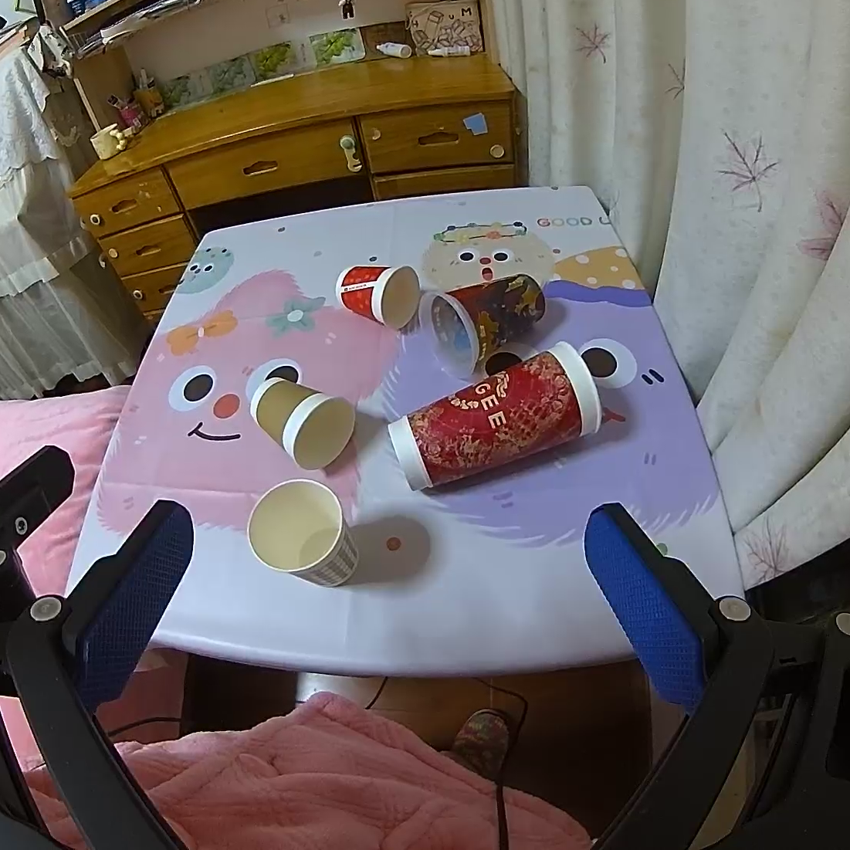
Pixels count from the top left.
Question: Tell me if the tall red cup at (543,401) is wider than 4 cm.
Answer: yes

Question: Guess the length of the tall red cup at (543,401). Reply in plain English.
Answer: Maybe 17.4 cm.

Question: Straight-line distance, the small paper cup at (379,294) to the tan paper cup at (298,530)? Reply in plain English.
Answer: Approximately 26.3 cm.

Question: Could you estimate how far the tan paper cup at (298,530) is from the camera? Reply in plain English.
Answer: Estimated at 39.6 cm.

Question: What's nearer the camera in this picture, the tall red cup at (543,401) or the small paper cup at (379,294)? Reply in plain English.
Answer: The tall red cup.

